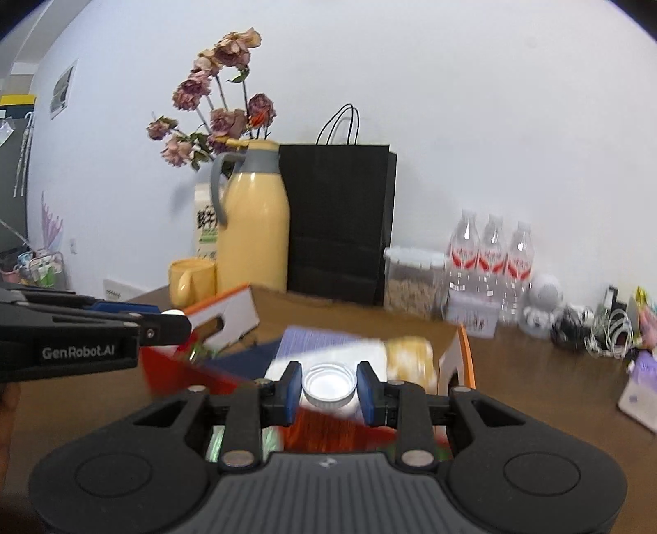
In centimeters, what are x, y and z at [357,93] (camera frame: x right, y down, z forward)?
(6.5, -47.1, 59.1)

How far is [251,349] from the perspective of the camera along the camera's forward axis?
0.330m

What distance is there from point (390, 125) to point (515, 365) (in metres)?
0.548

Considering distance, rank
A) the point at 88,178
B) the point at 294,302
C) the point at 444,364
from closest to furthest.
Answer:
the point at 444,364 → the point at 294,302 → the point at 88,178

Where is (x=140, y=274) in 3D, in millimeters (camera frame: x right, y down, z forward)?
(-729, -85, 1017)

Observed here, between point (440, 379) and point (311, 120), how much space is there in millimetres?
630

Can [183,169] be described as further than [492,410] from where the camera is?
Yes

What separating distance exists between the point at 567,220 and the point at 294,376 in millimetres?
696

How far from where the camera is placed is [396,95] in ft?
1.852

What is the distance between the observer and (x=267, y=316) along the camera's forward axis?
1.563 ft

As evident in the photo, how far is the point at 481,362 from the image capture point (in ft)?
1.407

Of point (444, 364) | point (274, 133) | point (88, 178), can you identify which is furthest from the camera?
point (88, 178)

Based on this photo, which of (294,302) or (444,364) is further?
(294,302)

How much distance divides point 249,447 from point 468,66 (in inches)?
30.05

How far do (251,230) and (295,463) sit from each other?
0.491 meters

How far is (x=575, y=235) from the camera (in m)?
0.507

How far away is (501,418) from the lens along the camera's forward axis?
0.071m

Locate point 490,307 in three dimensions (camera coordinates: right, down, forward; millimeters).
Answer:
(298, 20, 507)

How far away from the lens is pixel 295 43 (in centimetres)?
59.0

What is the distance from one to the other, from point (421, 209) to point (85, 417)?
2.257 ft

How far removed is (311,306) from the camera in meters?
0.446

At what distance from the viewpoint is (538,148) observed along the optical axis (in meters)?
0.488

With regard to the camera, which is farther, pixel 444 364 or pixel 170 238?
pixel 170 238
